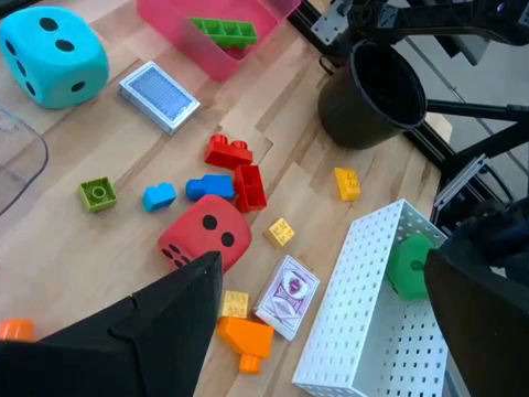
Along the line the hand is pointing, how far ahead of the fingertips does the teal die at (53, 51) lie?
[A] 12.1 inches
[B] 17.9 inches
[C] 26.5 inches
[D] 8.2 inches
A
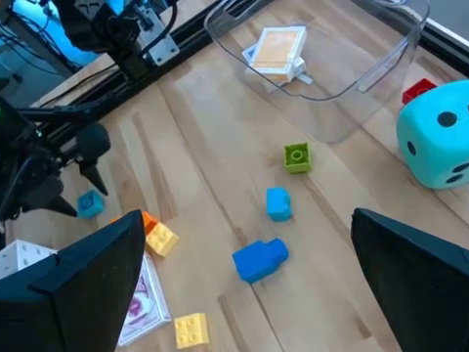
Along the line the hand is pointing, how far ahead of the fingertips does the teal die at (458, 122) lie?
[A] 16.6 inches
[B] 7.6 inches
B
